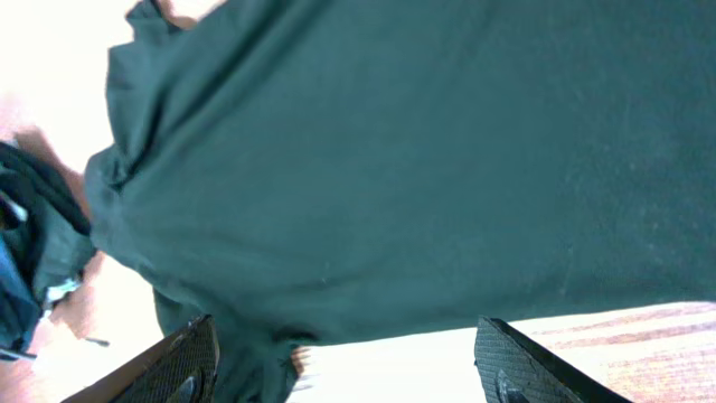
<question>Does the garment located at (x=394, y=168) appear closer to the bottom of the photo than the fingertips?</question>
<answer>no</answer>
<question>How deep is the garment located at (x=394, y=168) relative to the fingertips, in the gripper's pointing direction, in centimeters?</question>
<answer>roughly 21.3 centimetres</answer>
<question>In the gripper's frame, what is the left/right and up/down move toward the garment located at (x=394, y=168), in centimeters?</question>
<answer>3.1 centimetres to the right / 3.0 centimetres down</answer>
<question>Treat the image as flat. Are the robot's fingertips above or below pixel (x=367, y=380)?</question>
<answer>above</answer>
